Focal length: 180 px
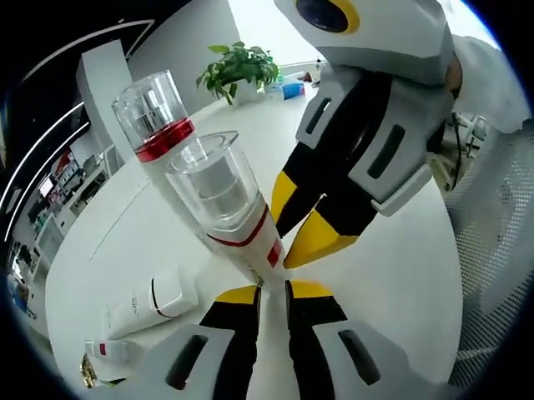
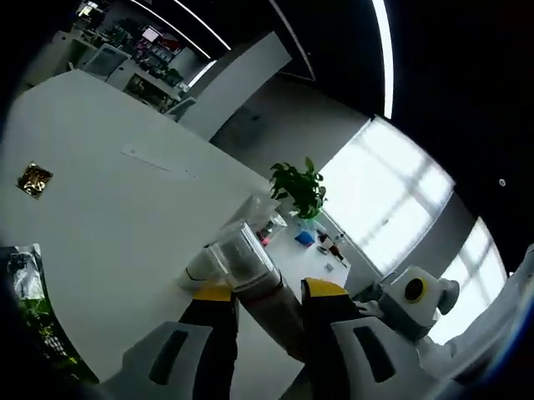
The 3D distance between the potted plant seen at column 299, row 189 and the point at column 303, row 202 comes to 8.0 centimeters.
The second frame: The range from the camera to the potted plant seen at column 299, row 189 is 96.7 centimeters.
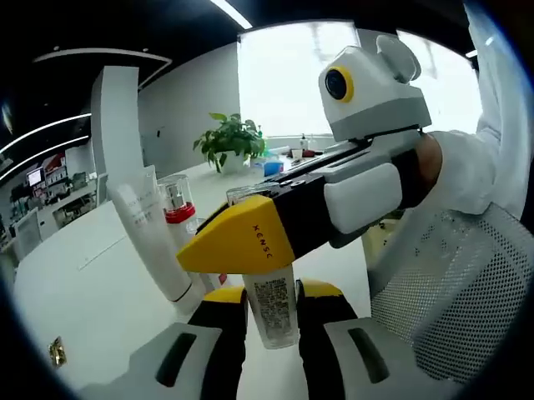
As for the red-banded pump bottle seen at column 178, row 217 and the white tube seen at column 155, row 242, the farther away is the red-banded pump bottle.
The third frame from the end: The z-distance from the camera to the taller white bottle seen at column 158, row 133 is 8.4 centimeters.
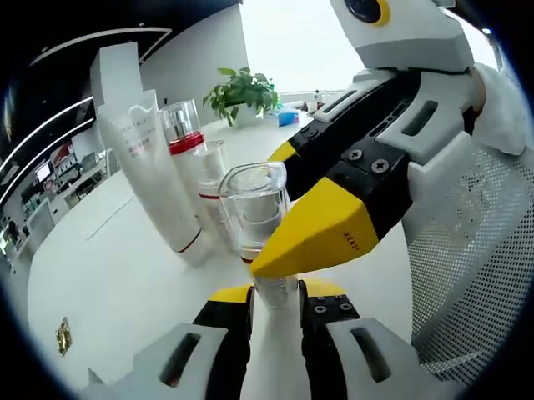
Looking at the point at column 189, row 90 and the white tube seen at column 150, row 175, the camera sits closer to the white tube seen at column 150, row 175.
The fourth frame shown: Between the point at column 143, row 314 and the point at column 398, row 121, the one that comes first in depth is the point at column 398, row 121.
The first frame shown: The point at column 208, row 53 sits 178.0 centimeters from the camera.
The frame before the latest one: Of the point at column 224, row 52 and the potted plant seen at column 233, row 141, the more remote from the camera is the point at column 224, row 52.
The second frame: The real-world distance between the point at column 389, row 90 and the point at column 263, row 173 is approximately 232.9 centimeters.
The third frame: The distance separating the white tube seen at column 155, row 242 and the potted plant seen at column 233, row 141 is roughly 79.1 centimeters.
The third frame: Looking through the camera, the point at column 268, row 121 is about 230.4 centimeters away.
